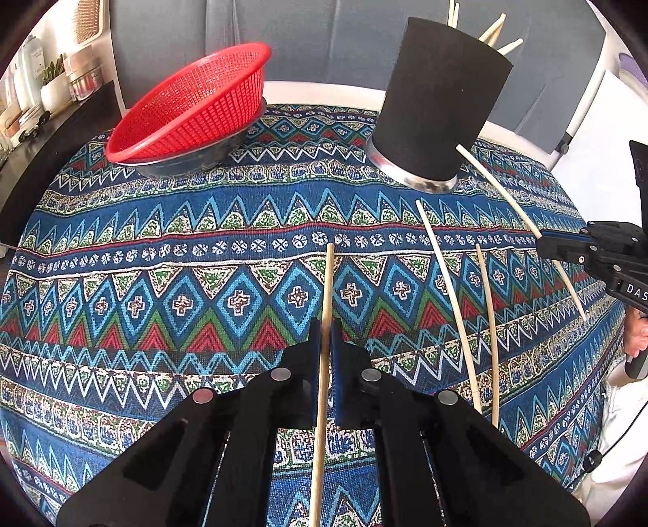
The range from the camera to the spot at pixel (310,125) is 26.8 cm.
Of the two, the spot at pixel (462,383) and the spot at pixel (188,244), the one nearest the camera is the spot at pixel (462,383).
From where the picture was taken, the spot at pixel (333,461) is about 10.4 cm away.
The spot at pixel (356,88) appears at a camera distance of 37.4 cm.
